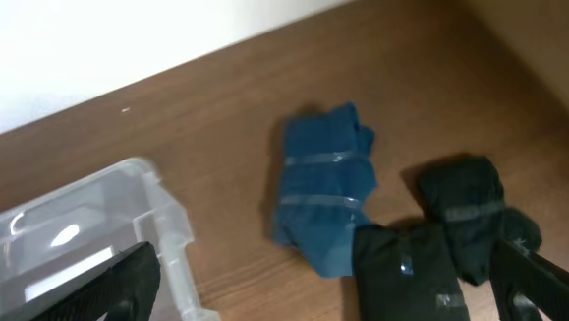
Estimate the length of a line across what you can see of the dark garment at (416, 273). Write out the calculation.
Actual size ≈ 12.6 cm
Edges: (355, 275), (454, 272)
Size in the image = √((454 - 355)² + (275 - 272)²) = 99 px
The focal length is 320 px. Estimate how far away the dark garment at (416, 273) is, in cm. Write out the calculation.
Distance from the camera = focal length · actual size / size in the image = 320 · 12.6 / 99 = 40.7 cm
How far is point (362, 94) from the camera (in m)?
0.561
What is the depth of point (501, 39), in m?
0.598
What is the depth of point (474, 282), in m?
0.414
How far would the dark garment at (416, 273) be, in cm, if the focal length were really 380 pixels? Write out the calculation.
Distance from the camera = focal length · actual size / size in the image = 380 · 12.6 / 99 = 48.4 cm
